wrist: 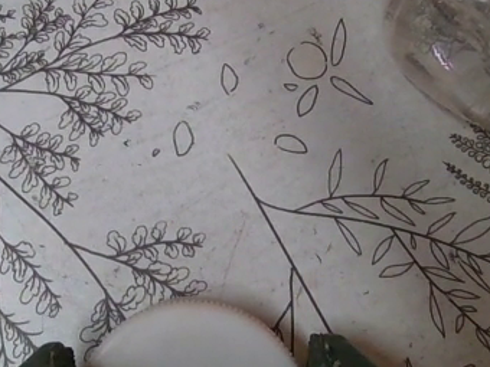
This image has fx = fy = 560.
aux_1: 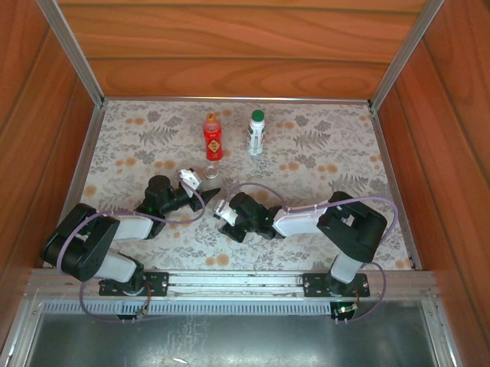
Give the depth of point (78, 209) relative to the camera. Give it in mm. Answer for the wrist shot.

Approximately 104 millimetres.

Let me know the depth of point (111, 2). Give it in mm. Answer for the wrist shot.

Approximately 114 millimetres.

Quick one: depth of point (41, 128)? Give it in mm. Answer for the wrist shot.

Approximately 107 millimetres.

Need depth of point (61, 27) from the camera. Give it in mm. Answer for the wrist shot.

Approximately 113 millimetres.

